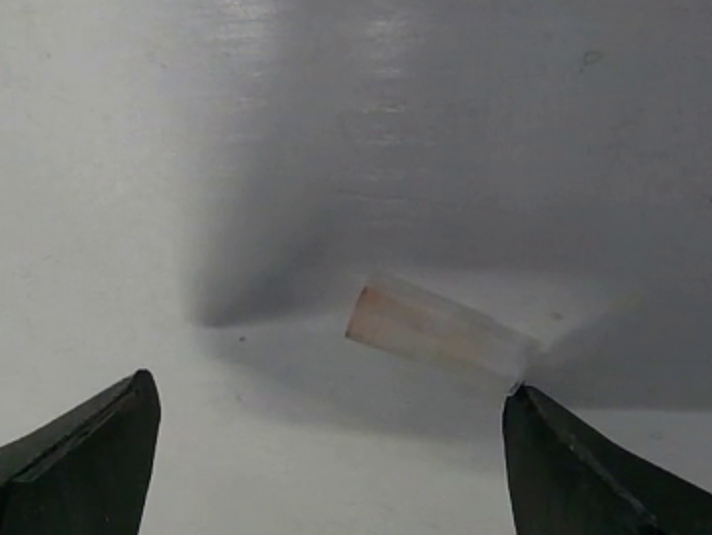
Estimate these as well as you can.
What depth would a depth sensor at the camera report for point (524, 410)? 5.2 inches
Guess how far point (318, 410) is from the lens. 6.7 inches
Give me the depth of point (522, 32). 4.1 inches
